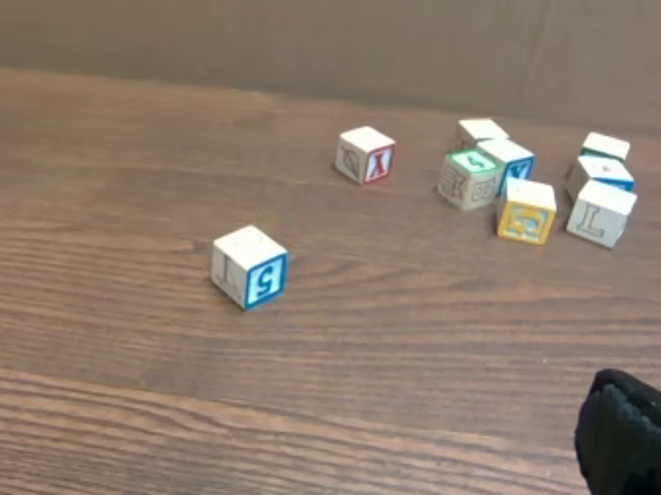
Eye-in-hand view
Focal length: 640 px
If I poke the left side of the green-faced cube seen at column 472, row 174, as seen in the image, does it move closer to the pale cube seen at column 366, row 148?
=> no
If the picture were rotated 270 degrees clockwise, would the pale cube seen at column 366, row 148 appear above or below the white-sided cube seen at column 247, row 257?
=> above
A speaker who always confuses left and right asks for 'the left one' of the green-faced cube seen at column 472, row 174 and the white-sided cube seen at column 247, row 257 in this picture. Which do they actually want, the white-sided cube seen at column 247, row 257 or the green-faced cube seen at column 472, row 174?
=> the green-faced cube
